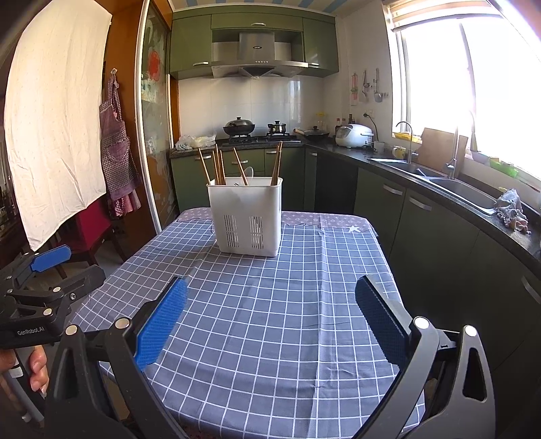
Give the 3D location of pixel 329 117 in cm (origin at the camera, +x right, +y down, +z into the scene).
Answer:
(71.0, -123.0, 212.6)

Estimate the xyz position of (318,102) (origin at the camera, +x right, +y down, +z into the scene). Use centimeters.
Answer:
(60.9, -147.8, 220.1)

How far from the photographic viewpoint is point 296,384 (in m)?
0.197

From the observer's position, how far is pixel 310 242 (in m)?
0.489

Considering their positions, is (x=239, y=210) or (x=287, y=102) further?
(x=287, y=102)

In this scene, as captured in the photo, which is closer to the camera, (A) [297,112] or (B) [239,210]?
(B) [239,210]

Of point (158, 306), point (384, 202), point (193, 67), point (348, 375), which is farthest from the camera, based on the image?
point (193, 67)

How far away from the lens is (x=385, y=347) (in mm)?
67

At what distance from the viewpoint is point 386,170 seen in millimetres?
871

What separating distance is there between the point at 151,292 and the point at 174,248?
0.512 ft

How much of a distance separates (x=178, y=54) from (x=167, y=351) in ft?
7.462

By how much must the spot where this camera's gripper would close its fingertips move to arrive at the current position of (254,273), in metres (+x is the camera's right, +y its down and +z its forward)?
(-0.029, 0.062, 0.268)

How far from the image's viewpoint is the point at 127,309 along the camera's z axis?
293 mm

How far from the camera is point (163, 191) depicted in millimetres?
1570

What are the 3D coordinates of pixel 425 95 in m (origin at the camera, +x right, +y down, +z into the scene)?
(1.187, -0.964, 1.006)

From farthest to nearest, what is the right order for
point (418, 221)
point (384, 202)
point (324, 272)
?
point (384, 202) > point (418, 221) > point (324, 272)

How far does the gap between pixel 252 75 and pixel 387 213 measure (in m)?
1.901

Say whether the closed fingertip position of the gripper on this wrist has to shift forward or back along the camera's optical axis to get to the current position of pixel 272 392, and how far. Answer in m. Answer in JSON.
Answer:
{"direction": "forward", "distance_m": 0.060}

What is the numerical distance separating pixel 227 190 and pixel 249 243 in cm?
12.2

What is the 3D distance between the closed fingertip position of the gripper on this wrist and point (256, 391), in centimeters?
17.9

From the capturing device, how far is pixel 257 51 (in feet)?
5.190

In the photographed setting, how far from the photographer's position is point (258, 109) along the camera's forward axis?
6.981 ft

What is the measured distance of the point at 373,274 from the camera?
1.220 ft

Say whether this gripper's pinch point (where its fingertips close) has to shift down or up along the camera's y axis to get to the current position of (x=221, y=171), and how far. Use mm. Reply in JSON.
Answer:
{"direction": "up", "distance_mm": 148}

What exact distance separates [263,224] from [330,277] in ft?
0.549

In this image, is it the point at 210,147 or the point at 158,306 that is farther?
the point at 210,147

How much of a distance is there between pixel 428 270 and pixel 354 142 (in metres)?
1.248
